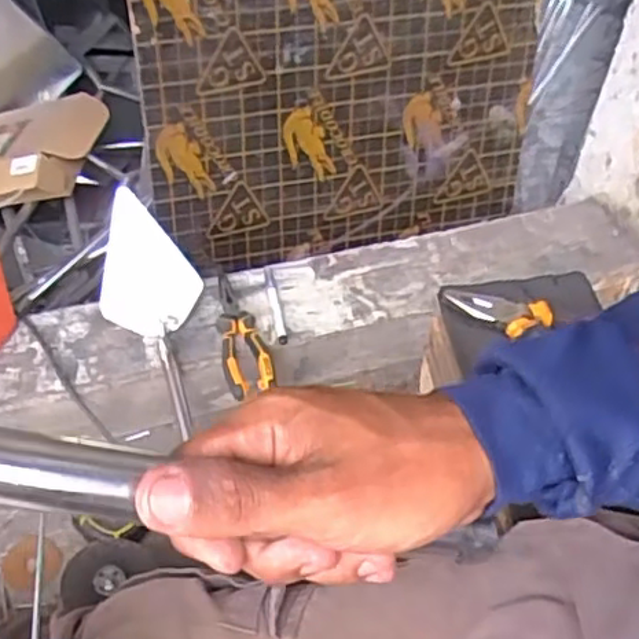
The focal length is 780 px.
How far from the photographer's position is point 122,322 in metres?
0.938

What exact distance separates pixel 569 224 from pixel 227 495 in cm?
100.2

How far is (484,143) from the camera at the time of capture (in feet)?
3.816

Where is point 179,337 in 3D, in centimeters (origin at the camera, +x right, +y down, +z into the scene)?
(-17.3, 2.2, 94.4)

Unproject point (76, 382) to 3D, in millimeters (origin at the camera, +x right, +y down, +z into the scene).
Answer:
(-283, 74, 881)

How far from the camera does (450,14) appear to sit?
3.444ft

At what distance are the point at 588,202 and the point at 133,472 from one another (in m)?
1.066

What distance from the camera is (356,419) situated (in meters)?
0.276

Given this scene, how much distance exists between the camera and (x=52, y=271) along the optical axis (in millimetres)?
1235

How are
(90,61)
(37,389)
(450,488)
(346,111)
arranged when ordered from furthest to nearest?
(90,61)
(346,111)
(37,389)
(450,488)

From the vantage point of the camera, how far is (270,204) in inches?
43.13

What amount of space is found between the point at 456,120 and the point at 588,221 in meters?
0.238

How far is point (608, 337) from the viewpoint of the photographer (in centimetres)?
30.5

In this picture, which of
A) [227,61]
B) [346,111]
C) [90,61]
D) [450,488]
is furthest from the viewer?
[90,61]

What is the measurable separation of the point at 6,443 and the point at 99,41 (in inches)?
58.82

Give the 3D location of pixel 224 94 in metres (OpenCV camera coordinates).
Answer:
(-0.122, -0.285, 0.991)

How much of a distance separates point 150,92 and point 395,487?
0.799 m

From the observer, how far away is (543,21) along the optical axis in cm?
111.6

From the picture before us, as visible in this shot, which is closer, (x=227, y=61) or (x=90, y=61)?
(x=227, y=61)

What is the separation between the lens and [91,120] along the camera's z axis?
143.4 centimetres

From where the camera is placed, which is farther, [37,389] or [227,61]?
[227,61]

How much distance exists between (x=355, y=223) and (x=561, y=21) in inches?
15.38

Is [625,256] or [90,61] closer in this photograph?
[625,256]
